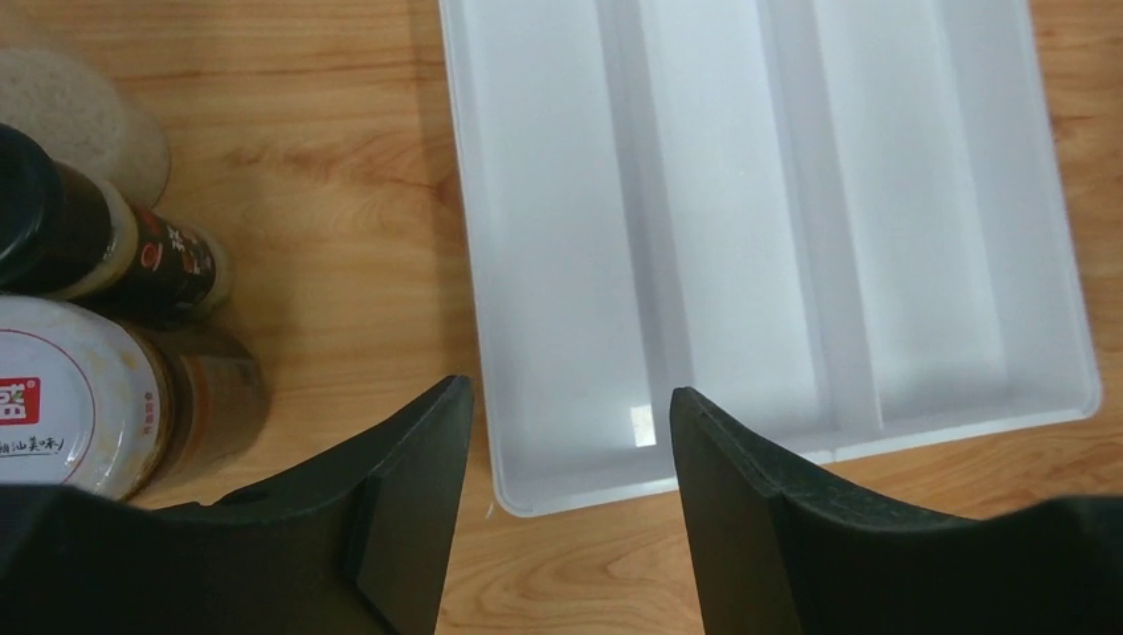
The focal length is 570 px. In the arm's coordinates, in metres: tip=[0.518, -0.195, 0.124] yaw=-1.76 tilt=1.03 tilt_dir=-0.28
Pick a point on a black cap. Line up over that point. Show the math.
Black cap: pixel (33, 197)
Going straight down, the gripper lands at: (534, 400)
Offset right in the picture: about -0.128 m
Offset up in the picture: about 0.043 m
Picture right, in the arm's axes = (cos(yaw), sin(yaw)) = (cos(-1.76), sin(-1.76)) = (-0.188, -0.982)
Picture up, in the arm's axes = (-sin(yaw), cos(yaw)) = (0.982, -0.188)
Move = offset right * picture right + offset up * picture up = -0.128 * (-0.188, -0.982) + 0.043 * (0.982, -0.188) = (0.066, 0.118) m
Goal = tip + move = (0.518, -0.195) + (0.066, 0.118) = (0.584, -0.077) m
Distance to move = sqrt(0.066^2 + 0.118^2) = 0.135 m
Already lined up (within 0.02 m)? 0.135 >= 0.02, so no
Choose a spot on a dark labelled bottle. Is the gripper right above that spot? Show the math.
Dark labelled bottle: pixel (92, 252)
Going straight down, the gripper lands at: (534, 400)
Offset right in the picture: about -0.128 m
Offset up in the picture: about 0.035 m
Picture right, in the arm's axes = (cos(yaw), sin(yaw)) = (cos(-1.76), sin(-1.76)) = (-0.188, -0.982)
Picture up, in the arm's axes = (-sin(yaw), cos(yaw)) = (0.982, -0.188)
Move = offset right * picture right + offset up * picture up = -0.128 * (-0.188, -0.982) + 0.035 * (0.982, -0.188) = (0.058, 0.119) m
Goal = tip + move = (0.518, -0.195) + (0.058, 0.119) = (0.576, -0.076) m
Distance to move = sqrt(0.058^2 + 0.119^2) = 0.132 m
Lined up (within 0.02 m)? 0.132 >= 0.02, so no
